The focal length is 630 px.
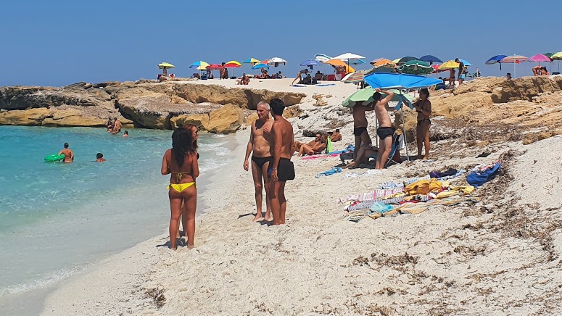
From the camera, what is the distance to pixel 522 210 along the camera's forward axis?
6932mm

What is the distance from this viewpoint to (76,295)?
717 centimetres

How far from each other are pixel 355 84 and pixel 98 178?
25.4 m

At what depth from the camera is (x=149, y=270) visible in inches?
300

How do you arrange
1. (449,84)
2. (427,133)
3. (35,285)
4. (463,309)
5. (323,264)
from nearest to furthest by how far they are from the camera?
1. (463,309)
2. (323,264)
3. (35,285)
4. (427,133)
5. (449,84)

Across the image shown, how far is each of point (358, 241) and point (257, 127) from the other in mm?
2603

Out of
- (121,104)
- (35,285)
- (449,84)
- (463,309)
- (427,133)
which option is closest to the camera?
(463,309)

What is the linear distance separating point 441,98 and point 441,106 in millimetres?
1387

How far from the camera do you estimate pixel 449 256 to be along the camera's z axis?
6161 mm

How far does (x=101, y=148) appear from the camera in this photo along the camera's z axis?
2509 centimetres

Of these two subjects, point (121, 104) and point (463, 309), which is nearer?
point (463, 309)

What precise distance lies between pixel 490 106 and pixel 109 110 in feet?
92.5

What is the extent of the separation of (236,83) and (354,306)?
40.4m

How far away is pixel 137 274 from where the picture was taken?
7.58 meters

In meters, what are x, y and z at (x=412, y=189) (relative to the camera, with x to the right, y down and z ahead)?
(1.90, 0.45, 9.05)

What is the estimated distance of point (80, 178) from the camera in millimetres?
16944

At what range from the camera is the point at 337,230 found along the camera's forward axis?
7.68 meters

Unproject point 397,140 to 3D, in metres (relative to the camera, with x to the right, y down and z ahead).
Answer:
(2.42, -0.37, 12.90)

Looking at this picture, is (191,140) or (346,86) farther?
(346,86)

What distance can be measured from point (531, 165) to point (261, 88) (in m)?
31.7

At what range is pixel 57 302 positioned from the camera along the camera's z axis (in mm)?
7010

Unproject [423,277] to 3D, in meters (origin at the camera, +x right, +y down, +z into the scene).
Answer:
(1.30, 1.08, 5.80)

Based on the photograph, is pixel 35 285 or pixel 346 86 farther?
pixel 346 86
